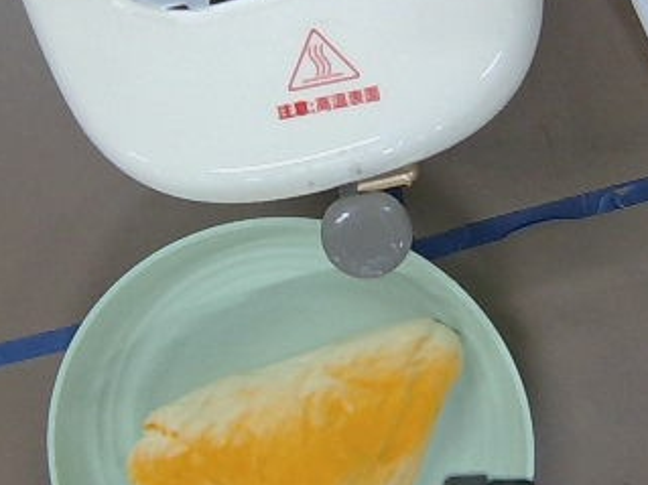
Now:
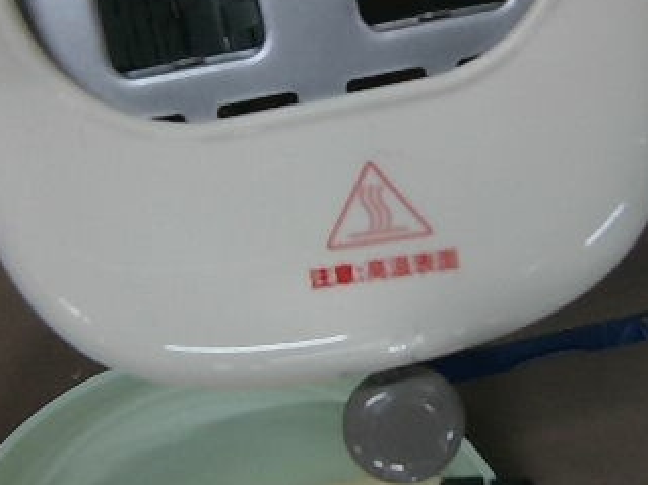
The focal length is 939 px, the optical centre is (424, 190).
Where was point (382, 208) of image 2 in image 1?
[324, 60]
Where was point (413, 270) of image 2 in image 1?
[349, 103]
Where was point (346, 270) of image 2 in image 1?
[302, 106]
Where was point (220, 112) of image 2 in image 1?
[211, 1]
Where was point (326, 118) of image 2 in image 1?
[281, 0]
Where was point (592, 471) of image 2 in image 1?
[579, 322]
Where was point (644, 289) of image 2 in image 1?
[615, 165]
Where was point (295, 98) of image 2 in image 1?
out of view
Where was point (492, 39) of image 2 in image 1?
out of view
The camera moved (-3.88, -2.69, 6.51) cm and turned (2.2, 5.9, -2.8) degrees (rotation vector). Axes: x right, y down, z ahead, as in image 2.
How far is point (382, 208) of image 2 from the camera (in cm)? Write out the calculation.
Match in image 1: (324, 60)
Lens distortion: small
With the camera's turn undone = (324, 60) rotated by (-2.2, -5.9, 2.8) degrees = (231, 88)
Shift in x = 231 - 382 = -151 px
Pixels from centre = 231 - 424 = -193 px
Depth = (focal length * move right - pixels from centre * move ahead) / shift = (939 * (-3.88) - (-193) * 6.51) / (-151) = (-3643.32 - (-1256.43)) / (-151) = -2386.89 / (-151) = 15.8 cm
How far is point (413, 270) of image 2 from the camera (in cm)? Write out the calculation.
Match in image 1: (349, 103)
Lens distortion: small
With the camera's turn undone = (349, 103) rotated by (-2.2, -5.9, 2.8) degrees = (254, 132)
Shift in x = 254 - 413 = -159 px
Pixels from centre = 254 - 424 = -170 px
Depth = (focal length * move right - pixels from centre * move ahead) / shift = (939 * (-3.88) - (-170) * 6.51) / (-159) = (-3643.32 - (-1106.7)) / (-159) = -2536.62 / (-159) = 16.0 cm
